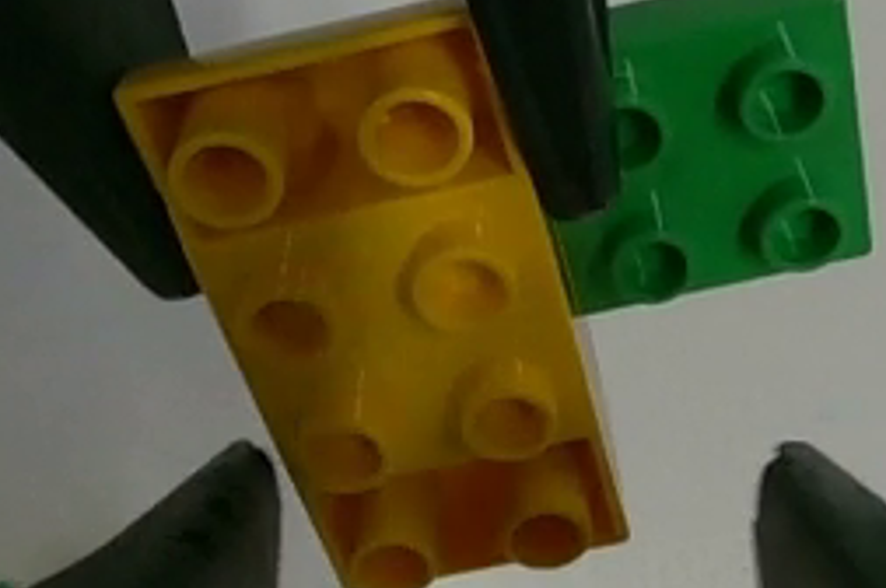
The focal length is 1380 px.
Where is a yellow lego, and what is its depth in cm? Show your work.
Pixel: (344, 180)
Edge pixels: (240, 361), (551, 242)
Span in pixels = sqrt((551 - 240)**2 + (361 - 242)**2) = 333 px
Real span ~ 3.1 cm
Depth = focal length * real span / span in pixels = 1380 * 3.1 / 333 = 12.8 cm
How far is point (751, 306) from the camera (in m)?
0.357
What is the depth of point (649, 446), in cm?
34.3
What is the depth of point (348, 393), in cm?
12.9
